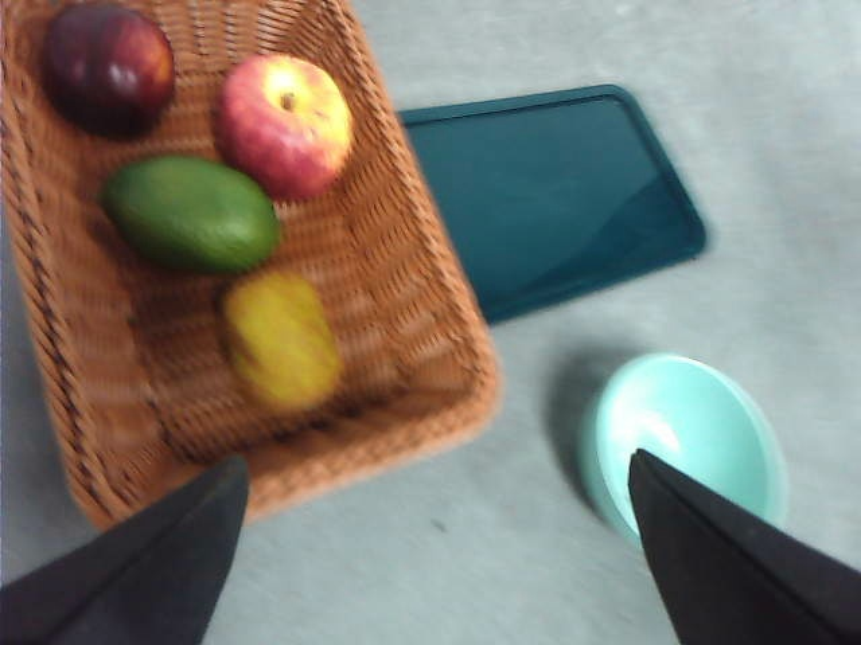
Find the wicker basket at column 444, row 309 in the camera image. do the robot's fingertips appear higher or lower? The robot's fingertips are lower in the camera image.
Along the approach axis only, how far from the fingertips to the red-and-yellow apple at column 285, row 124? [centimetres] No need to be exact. Roughly 22 cm ahead of the tips.
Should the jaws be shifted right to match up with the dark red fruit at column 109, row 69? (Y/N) N
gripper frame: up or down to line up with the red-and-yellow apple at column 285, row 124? To aim directly at the red-and-yellow apple at column 285, row 124, the end effector must shift, in its own frame, up.
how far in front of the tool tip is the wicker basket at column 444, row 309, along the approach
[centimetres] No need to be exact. 20 cm along the approach axis.
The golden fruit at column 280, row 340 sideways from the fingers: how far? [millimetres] Roughly 77 mm to the left for the golden fruit at column 280, row 340.
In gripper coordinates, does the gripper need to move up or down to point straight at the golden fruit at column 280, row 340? In gripper coordinates, the vertical direction toward the golden fruit at column 280, row 340 is down.
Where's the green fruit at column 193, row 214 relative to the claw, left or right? Pretty sure it's left.
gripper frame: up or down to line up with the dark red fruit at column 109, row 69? To aim directly at the dark red fruit at column 109, row 69, the end effector must shift, in its own frame, up.
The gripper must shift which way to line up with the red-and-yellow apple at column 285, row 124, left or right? Left, no doubt.
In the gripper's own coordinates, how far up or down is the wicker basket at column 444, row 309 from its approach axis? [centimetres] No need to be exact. For the arm to point straight at the wicker basket at column 444, row 309, its up/down shift in gripper coordinates is 4 cm down.
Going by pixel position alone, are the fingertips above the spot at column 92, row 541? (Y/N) Y.
